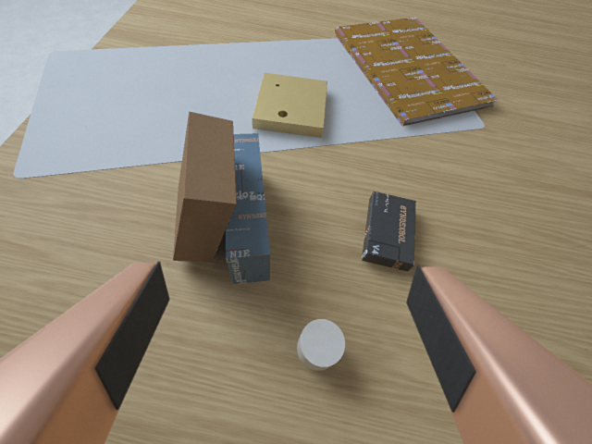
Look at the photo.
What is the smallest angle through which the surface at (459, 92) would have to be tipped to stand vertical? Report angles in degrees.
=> 90 degrees
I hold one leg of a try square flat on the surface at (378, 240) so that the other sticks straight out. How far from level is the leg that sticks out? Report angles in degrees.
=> 90 degrees
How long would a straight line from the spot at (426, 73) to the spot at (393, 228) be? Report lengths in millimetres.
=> 262 mm
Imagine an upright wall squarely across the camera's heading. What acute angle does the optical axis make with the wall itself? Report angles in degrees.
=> 31 degrees
